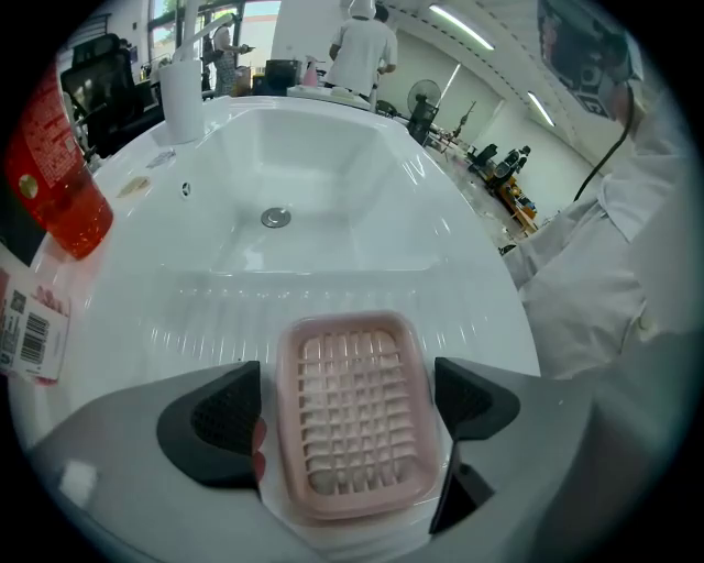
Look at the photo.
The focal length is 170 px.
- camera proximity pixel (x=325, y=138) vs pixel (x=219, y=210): Pixel (x=219, y=210)
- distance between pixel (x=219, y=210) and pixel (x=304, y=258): 16.6 centimetres
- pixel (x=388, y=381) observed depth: 8.8 centimetres
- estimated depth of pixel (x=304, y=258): 28.5 centimetres
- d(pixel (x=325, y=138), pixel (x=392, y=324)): 41.9 centimetres
